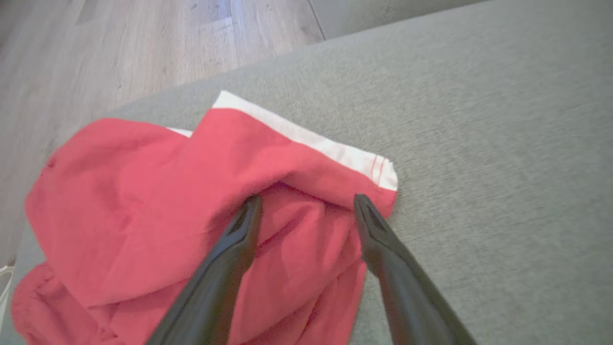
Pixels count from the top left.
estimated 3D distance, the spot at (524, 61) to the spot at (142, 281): 30.0 cm
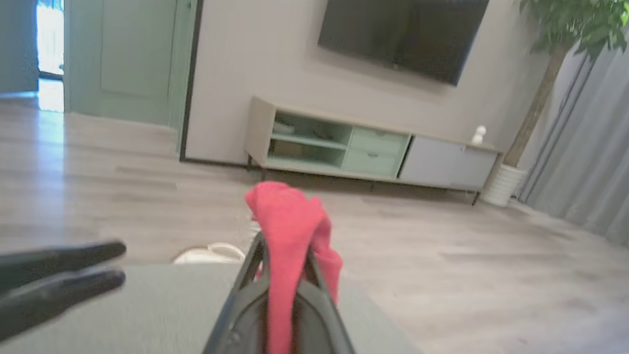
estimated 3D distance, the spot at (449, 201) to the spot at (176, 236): 229.8 cm
